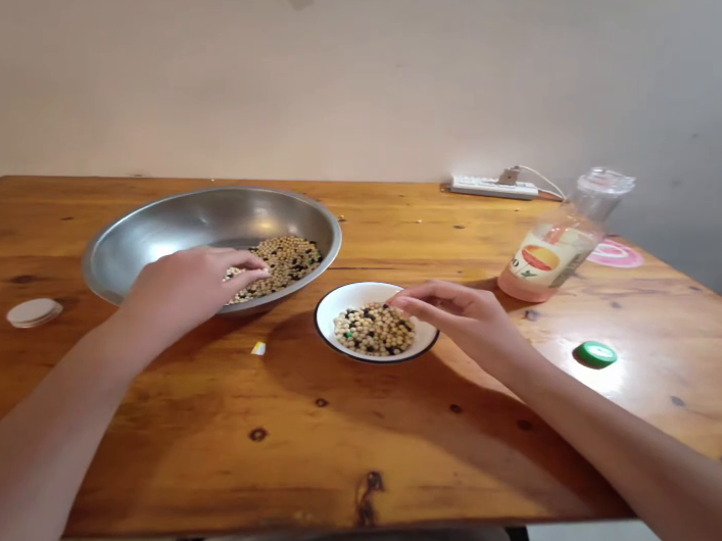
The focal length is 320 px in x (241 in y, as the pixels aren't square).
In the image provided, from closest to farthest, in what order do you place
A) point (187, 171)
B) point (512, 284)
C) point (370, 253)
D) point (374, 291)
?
point (374, 291) → point (512, 284) → point (370, 253) → point (187, 171)

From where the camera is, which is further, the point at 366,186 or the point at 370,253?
the point at 366,186

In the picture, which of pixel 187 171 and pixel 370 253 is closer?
pixel 370 253

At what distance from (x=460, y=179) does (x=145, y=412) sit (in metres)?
0.703

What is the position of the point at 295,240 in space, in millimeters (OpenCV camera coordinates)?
(-87, -52, 408)

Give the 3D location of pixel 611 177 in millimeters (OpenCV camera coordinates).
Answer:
(226, -113, 297)

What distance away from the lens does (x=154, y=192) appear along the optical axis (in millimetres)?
581

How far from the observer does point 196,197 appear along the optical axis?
36.8cm

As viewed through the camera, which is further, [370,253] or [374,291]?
[370,253]

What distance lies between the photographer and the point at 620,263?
0.486 metres

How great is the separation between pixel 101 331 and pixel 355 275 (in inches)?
10.45

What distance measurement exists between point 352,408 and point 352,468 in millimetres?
48

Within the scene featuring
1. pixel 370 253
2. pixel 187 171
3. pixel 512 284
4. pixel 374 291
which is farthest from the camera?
pixel 187 171

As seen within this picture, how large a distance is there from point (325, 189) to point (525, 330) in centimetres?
48.1

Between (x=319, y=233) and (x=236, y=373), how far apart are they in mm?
207

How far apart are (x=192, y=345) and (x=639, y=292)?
52.5 cm

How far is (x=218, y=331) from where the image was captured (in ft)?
1.042

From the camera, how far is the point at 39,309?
313mm

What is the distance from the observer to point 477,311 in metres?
0.253

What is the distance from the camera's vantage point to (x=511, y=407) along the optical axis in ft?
0.934

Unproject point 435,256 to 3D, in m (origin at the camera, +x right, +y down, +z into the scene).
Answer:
(0.105, -0.028, 0.459)

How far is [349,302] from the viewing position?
0.341 meters

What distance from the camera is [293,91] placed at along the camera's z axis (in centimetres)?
58.2
